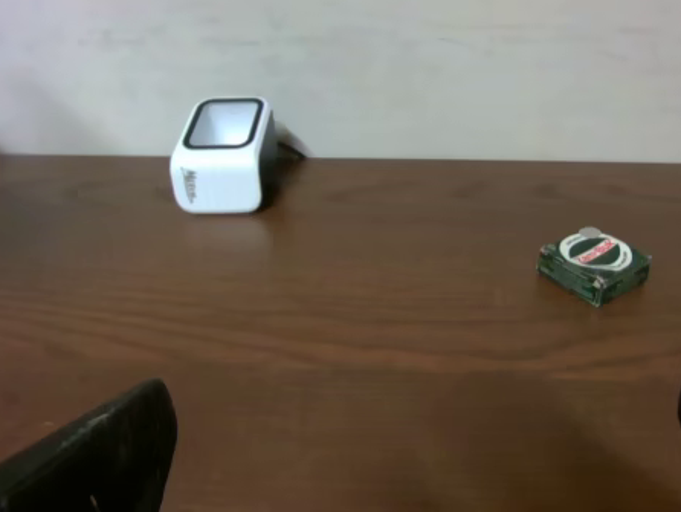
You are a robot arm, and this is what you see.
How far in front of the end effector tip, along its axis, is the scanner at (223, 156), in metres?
0.395 m
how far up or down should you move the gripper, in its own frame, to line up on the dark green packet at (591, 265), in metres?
down by 0.109 m
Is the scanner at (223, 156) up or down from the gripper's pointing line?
down
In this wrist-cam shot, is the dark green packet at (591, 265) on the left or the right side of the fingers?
right
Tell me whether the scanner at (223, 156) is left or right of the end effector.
left
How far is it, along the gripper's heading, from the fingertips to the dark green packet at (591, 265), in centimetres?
26.7 cm
